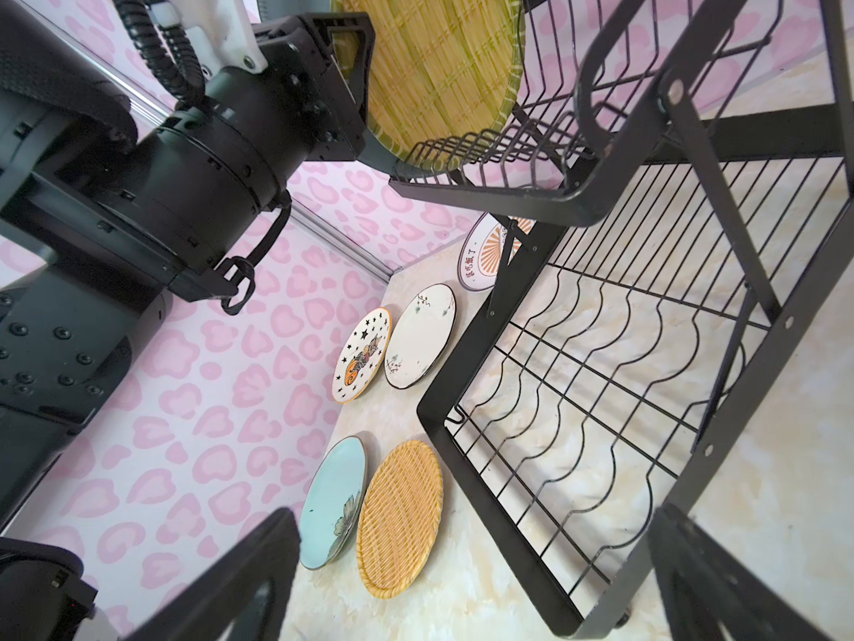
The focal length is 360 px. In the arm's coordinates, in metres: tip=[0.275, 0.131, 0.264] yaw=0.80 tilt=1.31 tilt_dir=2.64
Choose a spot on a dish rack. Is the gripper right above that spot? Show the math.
Dish rack: at (613, 366)
Going straight down, the gripper lands at: (742, 606)
Gap right in the picture ≈ -0.025 m
Gap up in the picture ≈ 0.175 m
Picture right, in the arm's axes = (cos(yaw), sin(yaw)) = (cos(0.80), sin(0.80)) = (0.697, 0.717)
Picture up, in the arm's axes = (-sin(yaw), cos(yaw)) = (-0.717, 0.697)
Move = gap right × picture right + gap up × picture up = -0.025 × (0.697, 0.717) + 0.175 × (-0.717, 0.697) = (-0.143, 0.104) m
Goal = tip + move = (0.275, 0.131) + (-0.143, 0.104) = (0.132, 0.235) m
Distance to move = √((-0.143)² + 0.104²) = 0.177 m
Lined up (within 0.02 m)? 0.177 ≥ 0.02, so no
